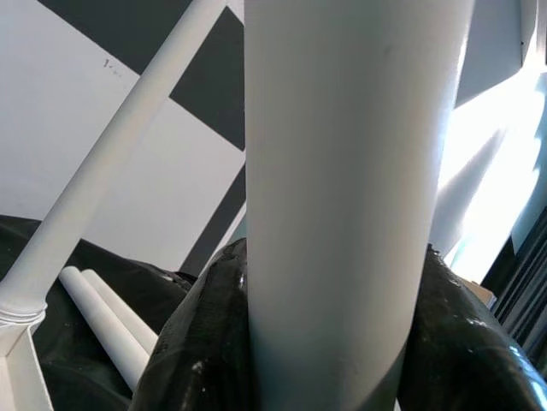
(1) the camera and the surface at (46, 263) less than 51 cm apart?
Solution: yes
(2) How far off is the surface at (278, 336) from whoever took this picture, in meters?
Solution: about 0.060 m
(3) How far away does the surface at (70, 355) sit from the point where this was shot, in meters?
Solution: about 0.329 m
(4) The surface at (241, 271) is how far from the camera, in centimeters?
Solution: about 6.9 cm
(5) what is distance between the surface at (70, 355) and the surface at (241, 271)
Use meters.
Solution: about 0.348 m
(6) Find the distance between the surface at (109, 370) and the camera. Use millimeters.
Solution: about 336 mm
